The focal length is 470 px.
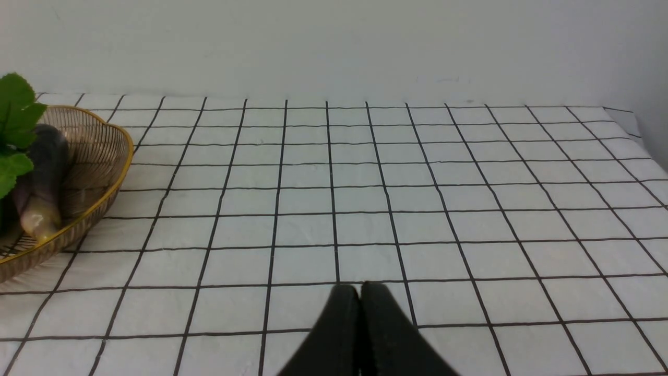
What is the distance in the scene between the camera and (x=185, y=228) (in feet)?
1.24

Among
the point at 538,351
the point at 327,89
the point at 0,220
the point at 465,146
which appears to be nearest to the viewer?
the point at 538,351

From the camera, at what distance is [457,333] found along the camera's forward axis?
1.002 feet

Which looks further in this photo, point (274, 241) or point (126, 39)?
point (126, 39)

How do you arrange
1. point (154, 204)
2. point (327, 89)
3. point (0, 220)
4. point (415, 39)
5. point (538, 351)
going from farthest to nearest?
point (327, 89) → point (415, 39) → point (154, 204) → point (0, 220) → point (538, 351)

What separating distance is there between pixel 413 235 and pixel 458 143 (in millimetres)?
162

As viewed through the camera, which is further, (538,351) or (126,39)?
(126,39)

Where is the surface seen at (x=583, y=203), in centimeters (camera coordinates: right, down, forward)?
(21.2, 0.6, 42.2)

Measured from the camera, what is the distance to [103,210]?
354mm

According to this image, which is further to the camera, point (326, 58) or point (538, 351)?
point (326, 58)

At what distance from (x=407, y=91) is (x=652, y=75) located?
28.4cm

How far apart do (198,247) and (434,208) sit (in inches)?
7.77

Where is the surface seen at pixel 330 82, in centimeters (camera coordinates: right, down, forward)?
(-1.6, -13.5, 56.0)

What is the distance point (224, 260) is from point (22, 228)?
151 millimetres

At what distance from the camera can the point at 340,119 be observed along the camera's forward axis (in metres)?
0.53

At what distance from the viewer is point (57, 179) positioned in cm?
37.9

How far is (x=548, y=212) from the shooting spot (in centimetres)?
41.1

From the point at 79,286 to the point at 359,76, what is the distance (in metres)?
0.36

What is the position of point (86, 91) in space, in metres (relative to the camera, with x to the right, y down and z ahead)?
(-0.305, -0.125, 0.566)

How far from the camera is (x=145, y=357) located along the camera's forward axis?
28.3 centimetres

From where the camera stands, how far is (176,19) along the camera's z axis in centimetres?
51.5

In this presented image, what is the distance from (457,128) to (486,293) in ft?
0.79

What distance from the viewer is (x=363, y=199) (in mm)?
415
